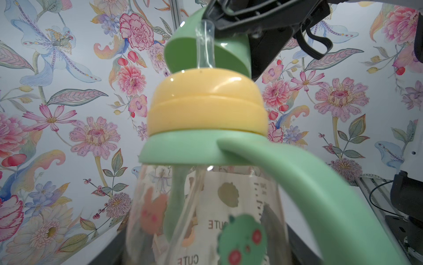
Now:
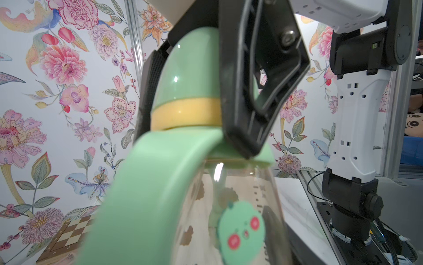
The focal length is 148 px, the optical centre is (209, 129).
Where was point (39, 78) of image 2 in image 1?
[116, 91]
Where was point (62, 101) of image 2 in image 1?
[130, 108]
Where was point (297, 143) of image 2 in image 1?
[356, 145]
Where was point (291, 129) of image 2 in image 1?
[347, 129]
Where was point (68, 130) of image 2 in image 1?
[134, 131]
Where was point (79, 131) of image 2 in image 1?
[141, 132]
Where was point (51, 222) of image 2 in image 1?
[123, 203]
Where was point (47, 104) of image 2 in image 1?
[121, 111]
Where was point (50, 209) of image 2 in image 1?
[122, 193]
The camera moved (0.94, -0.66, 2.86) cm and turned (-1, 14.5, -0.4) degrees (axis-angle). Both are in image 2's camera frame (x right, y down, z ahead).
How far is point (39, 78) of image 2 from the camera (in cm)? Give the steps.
Match in image 1: (116, 91)
Lens distortion: small
Corrected for the turn = (116, 91) rotated by (1, -14.5, 0.4) degrees = (52, 78)
Disparity in x = 52 − 39 = 13 px
Pixels from centre = 52 − 209 = -157 px
Depth = (focal length × move right − pixels from centre × move ahead) ÷ disparity = (148 × 0.94 − (-157) × 2.86) ÷ 13 = (139.12 − (-449.02)) ÷ 13 = 588.14 ÷ 13 = 45.2 cm
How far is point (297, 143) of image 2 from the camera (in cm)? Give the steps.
Match in image 1: (356, 145)
Lens distortion: small
Corrected for the turn = (356, 145) rotated by (1, -14.5, 0.4) degrees = (295, 140)
Disparity in y = 140 − 143 = -3 px, too small to triangulate
Depth ≈ 62.5 cm
